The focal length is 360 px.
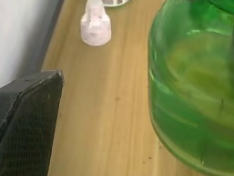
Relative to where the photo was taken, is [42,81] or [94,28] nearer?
[42,81]

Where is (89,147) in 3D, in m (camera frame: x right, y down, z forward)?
(-0.020, 0.043, 0.275)

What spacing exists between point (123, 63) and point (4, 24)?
102 mm

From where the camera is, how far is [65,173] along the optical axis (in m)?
0.263

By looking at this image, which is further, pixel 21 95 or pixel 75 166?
pixel 75 166

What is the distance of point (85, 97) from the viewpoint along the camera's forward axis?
29.8 cm

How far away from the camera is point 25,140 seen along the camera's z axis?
0.076m

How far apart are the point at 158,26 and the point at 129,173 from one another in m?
0.191

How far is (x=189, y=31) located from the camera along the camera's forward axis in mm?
77

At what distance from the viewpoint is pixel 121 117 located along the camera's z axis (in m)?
0.289

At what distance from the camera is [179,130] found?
3.51 inches

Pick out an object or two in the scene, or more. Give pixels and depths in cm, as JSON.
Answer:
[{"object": "loose white cap", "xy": [94, 25], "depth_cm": 31.4}]

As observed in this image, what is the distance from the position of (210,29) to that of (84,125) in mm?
219

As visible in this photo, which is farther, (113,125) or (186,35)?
(113,125)

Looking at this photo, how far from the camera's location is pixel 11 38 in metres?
0.295

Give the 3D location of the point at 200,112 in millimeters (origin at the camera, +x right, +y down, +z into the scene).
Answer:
(19, 5, 82)

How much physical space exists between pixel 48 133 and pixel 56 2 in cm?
32.5

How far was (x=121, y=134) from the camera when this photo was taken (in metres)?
0.280
